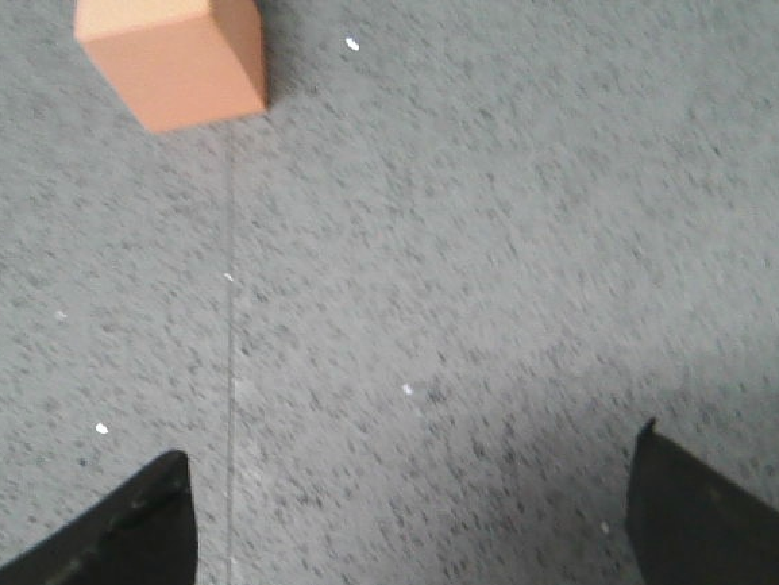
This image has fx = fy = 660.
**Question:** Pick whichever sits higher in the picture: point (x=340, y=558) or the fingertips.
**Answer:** The fingertips are higher in the picture.

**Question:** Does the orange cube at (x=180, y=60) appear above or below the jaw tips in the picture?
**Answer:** In the picture, the orange cube at (x=180, y=60) is above the jaw tips.

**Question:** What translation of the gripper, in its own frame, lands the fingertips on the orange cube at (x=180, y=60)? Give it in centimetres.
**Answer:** The fingertips will meet the orange cube at (x=180, y=60) after a gripper-frame move of 10.0 centimetres to the left, 7.0 centimetres up and 21.3 centimetres forward.

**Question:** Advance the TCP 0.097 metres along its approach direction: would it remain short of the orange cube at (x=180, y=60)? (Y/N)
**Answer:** Y

